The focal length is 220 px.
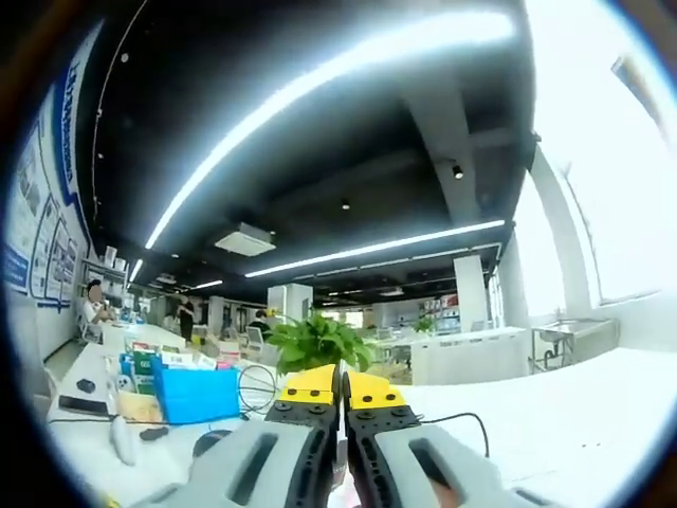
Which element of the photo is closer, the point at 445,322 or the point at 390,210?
the point at 390,210

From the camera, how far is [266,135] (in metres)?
1.930

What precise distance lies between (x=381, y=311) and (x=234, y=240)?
351.9 cm

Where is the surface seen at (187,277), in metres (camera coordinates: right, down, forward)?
(-4.599, 0.449, 5.060)

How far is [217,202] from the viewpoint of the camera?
2.835m

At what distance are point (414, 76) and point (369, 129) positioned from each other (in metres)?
0.738

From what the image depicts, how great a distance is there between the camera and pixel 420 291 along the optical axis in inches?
201.58

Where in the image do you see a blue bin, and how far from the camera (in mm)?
[196,393], 367 mm

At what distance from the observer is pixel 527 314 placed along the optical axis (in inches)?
116.12

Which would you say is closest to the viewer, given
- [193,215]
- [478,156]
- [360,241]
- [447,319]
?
[478,156]

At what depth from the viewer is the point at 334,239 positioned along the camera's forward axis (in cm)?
404.4

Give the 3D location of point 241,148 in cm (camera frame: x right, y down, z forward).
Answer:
(-121.0, -124.3, 202.6)

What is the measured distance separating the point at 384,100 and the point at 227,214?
282.2cm

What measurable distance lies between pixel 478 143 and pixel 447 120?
1.864 feet

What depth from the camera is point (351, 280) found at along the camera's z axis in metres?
5.139

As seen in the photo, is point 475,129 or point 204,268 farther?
point 204,268

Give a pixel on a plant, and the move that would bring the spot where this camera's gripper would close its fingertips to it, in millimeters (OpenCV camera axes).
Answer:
(313, 341), offset (-124, 179, 499)

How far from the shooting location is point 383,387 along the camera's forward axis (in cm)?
8.1

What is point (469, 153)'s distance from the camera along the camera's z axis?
209.3 centimetres
